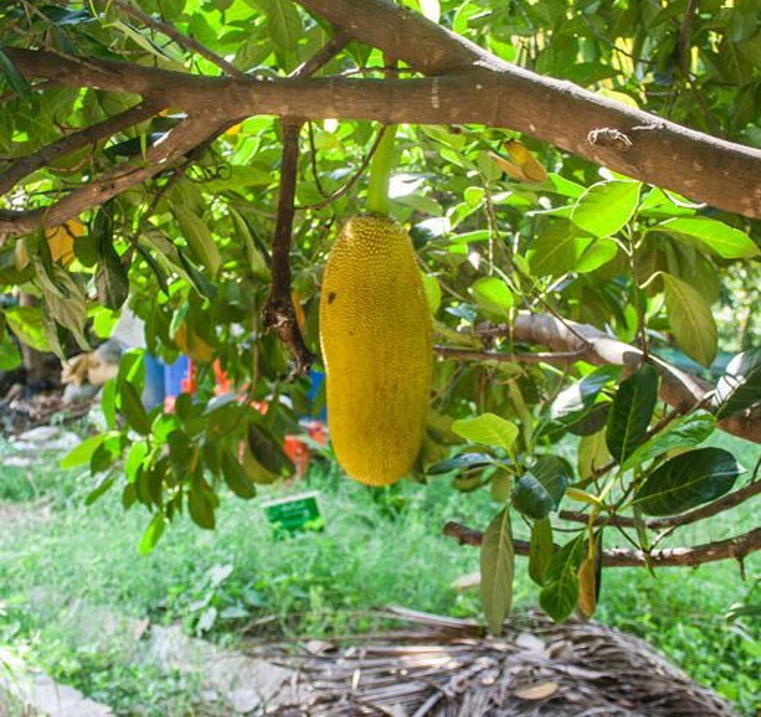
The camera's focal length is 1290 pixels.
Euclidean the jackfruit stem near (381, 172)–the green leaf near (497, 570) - 0.58 m.
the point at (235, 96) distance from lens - 1.40 m.
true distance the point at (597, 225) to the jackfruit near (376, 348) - 0.35 m.
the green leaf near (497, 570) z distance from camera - 1.62 m.
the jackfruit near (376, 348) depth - 1.72 m.
